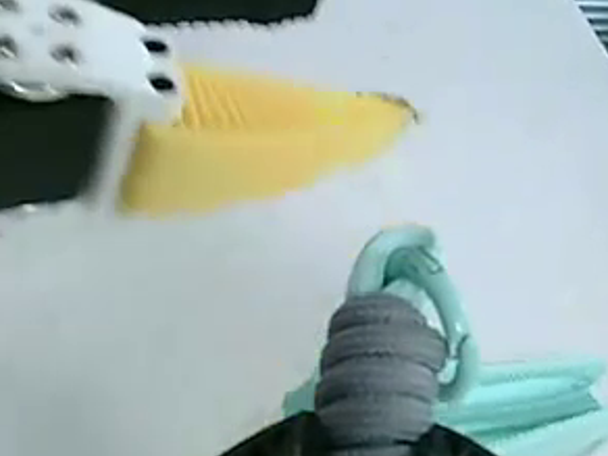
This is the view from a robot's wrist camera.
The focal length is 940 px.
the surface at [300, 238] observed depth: 47.2 centimetres
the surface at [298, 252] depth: 46.7 centimetres
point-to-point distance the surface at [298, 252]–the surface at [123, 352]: 10.3 centimetres
